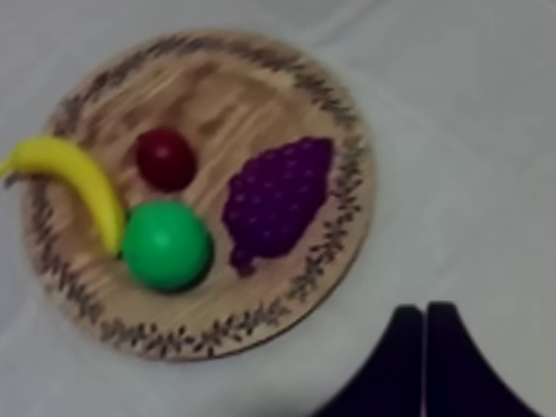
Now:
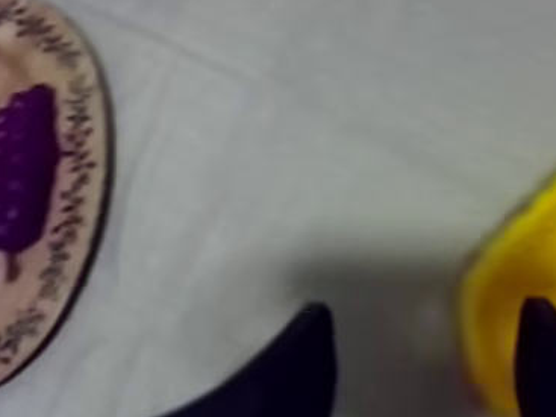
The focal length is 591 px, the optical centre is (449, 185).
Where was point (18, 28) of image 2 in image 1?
[296, 80]
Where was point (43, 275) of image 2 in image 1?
[294, 280]
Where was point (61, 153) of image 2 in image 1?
[329, 192]
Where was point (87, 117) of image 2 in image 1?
[357, 171]
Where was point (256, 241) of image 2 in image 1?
[477, 301]
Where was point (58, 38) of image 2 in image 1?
[336, 101]
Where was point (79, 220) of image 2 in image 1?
[340, 247]
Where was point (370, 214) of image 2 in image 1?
out of view
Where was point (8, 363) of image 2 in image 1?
[238, 340]
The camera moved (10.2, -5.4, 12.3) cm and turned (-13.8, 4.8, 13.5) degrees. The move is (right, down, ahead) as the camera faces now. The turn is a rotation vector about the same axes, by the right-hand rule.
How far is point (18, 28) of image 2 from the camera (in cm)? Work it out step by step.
In image 1: (296, 80)
Lens distortion: too large to triangulate
Estimated depth: about 32.3 cm
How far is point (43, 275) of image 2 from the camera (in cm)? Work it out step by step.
In image 1: (294, 280)
Lens distortion: too large to triangulate
Estimated depth: about 28.5 cm
